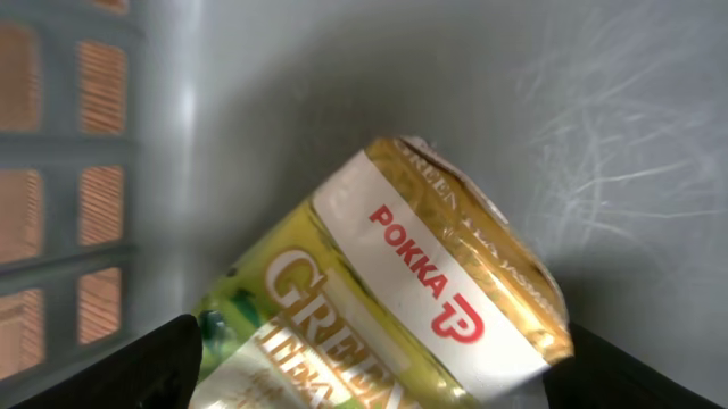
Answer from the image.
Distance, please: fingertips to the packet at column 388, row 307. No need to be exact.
It's 1 in.
